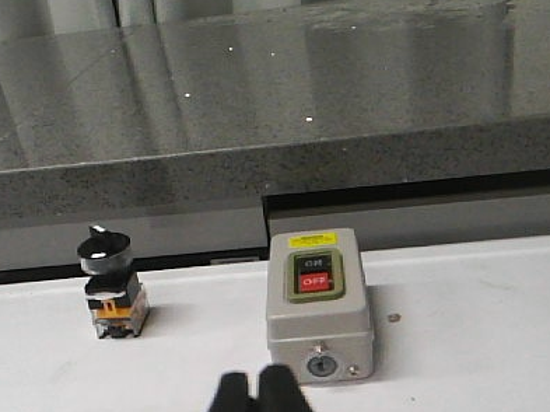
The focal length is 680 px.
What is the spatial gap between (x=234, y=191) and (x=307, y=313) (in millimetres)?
152

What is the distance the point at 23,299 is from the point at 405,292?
0.29 metres

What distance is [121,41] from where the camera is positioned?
37.18 inches

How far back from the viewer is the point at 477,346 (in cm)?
40.1

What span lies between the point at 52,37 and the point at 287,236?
0.73 metres

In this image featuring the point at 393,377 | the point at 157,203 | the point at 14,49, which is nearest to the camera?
the point at 393,377

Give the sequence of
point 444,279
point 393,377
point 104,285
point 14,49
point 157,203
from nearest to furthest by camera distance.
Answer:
point 393,377 → point 104,285 → point 444,279 → point 157,203 → point 14,49

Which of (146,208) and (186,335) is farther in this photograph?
(146,208)

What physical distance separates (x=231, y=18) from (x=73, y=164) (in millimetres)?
564

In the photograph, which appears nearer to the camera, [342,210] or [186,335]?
[186,335]

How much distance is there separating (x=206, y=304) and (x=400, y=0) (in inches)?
24.73

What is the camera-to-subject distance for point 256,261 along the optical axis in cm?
53.8

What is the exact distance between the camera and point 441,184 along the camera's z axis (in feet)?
1.65

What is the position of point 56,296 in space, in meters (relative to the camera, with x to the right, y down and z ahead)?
(-0.167, 0.069, 0.521)

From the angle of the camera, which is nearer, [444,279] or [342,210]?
[444,279]

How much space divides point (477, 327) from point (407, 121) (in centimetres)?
15.5

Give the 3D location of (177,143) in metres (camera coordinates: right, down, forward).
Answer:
(-0.073, -0.046, 0.510)

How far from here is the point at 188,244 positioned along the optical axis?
0.54m

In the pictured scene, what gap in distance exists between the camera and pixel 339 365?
37.9cm

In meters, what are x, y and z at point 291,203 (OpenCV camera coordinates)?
(0.013, -0.002, 0.516)

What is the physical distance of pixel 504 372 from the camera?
0.38 meters

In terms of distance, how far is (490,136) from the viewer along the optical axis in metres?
0.47

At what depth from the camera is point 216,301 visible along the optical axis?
48.5cm
